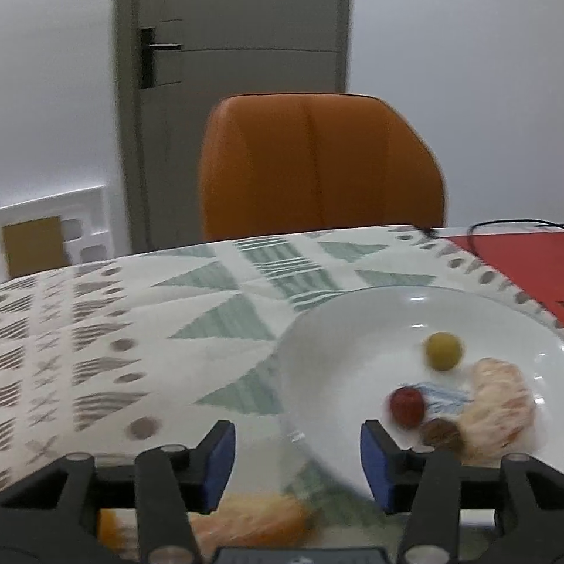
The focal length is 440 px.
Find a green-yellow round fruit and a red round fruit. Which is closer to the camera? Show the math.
Green-yellow round fruit: pixel (443, 350), depth ≈ 28.2 cm
Red round fruit: pixel (407, 405), depth ≈ 23.9 cm
Compare the depths: 23.9 < 28.2
Answer: red round fruit
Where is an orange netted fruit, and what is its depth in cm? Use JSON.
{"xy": [257, 519], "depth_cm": 18.1}
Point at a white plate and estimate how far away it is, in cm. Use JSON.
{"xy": [563, 350], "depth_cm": 26.2}
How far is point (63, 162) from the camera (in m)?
1.325
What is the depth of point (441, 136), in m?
1.152
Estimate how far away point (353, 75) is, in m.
1.497
